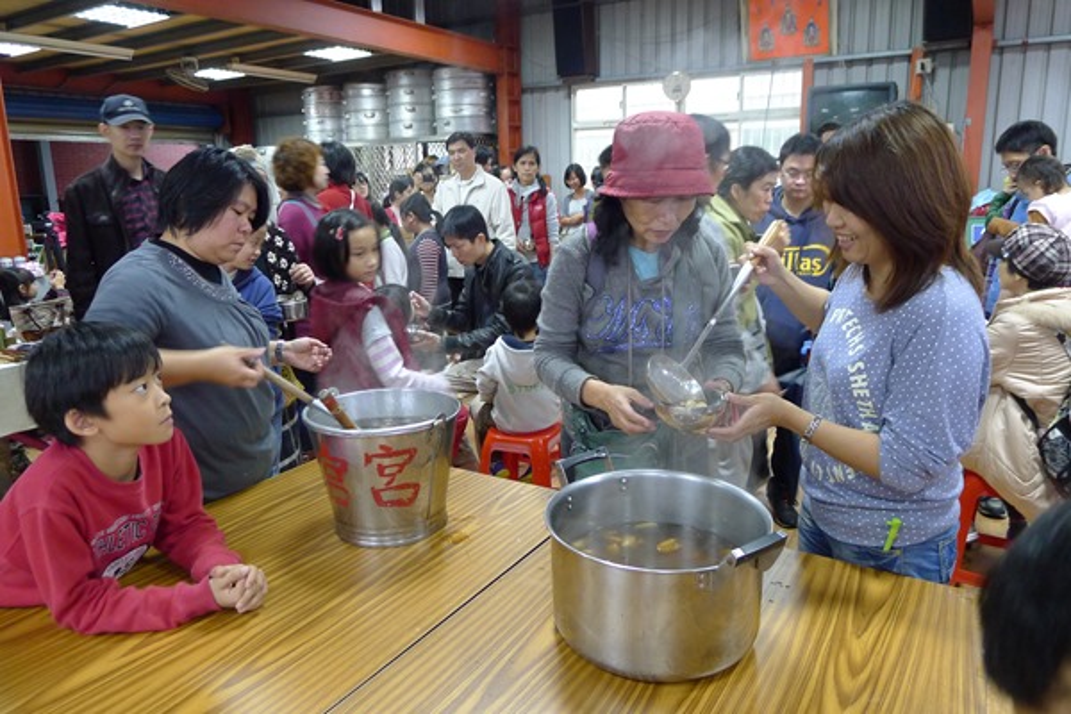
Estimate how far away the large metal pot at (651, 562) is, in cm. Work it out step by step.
Edge pixels: (550, 546), (785, 546)
Physical size ≈ 30.2 cm
Size in pixels = 785 - 550 = 235 px
Focal length ≈ 700 px
Distance = focal length * physical size / size in pixels = 700 * 30.2 / 235 = 90.0 cm
